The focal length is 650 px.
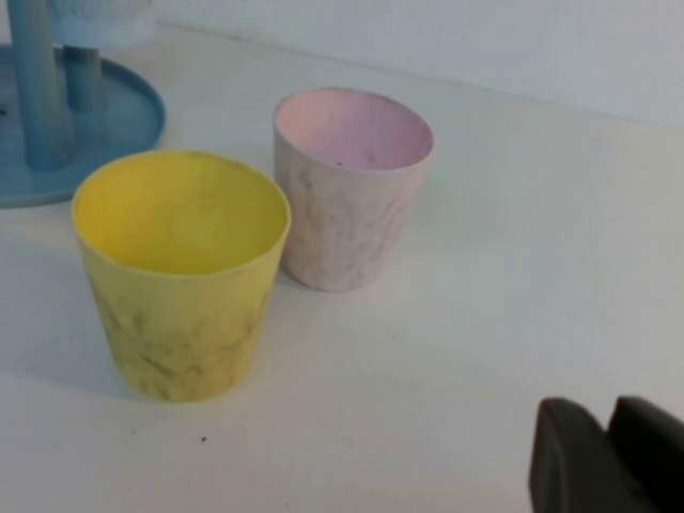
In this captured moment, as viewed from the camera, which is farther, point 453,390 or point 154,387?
point 453,390

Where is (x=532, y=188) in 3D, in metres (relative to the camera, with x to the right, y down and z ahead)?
(0.139, -0.059, 0.470)

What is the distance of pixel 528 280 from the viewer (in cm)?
38.8

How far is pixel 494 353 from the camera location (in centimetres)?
33.9

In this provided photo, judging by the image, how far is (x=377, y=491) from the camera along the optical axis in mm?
268

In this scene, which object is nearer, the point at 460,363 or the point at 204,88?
the point at 460,363

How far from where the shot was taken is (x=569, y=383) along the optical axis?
0.332 metres

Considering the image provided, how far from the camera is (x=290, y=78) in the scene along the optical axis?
0.536 meters

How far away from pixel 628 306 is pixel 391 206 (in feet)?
0.573

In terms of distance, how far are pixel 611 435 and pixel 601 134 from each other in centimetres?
50.0

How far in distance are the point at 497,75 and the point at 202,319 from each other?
1.430 feet

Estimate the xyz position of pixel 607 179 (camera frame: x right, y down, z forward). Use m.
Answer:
(0.205, -0.070, 0.499)

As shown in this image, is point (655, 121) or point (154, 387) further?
point (655, 121)

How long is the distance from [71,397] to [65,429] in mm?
16

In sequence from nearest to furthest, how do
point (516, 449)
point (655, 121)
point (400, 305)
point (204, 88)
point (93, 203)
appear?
point (93, 203), point (516, 449), point (400, 305), point (204, 88), point (655, 121)

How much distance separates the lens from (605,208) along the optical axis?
467mm

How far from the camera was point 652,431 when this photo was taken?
0.334ft

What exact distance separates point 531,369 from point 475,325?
3.7 centimetres

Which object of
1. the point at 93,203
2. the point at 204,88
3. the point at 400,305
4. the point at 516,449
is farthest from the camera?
the point at 204,88

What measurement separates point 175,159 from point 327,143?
0.338 ft

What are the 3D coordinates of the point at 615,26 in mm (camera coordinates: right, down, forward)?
(228, -203, 542)

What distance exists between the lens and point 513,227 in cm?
42.8

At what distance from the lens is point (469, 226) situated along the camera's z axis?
1.378ft
